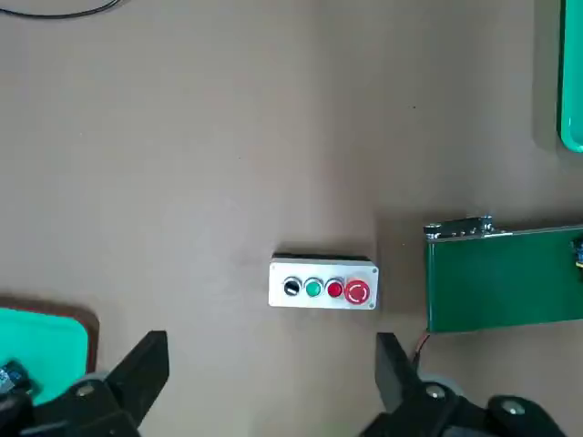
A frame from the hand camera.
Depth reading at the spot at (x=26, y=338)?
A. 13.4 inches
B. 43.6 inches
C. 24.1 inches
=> C. 24.1 inches
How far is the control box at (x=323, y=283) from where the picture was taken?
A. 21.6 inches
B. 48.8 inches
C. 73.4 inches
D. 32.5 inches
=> A. 21.6 inches
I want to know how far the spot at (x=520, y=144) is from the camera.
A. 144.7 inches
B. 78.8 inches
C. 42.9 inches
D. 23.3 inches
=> D. 23.3 inches
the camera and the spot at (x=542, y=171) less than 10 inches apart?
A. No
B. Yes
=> A. No
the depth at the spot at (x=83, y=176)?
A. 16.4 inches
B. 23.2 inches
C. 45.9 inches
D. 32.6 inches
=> B. 23.2 inches
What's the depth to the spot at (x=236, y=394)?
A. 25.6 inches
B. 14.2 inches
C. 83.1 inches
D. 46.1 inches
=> A. 25.6 inches
